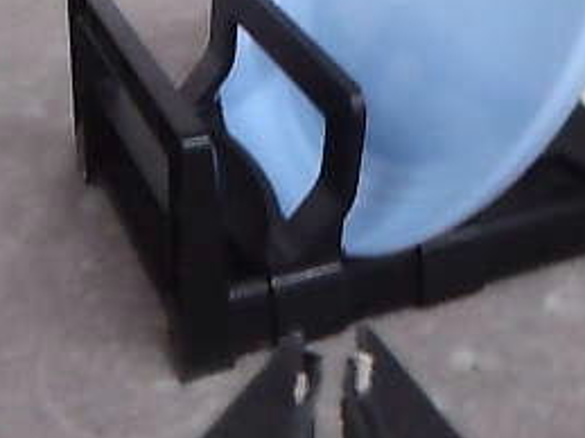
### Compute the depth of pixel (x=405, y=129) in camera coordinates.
It's roughly 13.0 inches from the lens.

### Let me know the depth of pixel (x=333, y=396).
Depth: 4.3 inches.

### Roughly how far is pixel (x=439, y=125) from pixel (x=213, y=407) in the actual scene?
~4.2 inches

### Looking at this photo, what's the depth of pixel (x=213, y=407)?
Roughly 11.5 inches.

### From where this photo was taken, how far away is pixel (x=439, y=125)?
Close to 12.4 inches.

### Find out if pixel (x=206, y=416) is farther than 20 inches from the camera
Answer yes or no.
no

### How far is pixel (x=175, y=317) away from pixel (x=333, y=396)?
It's about 7.5 inches.

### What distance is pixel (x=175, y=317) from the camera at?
That's 11.7 inches.

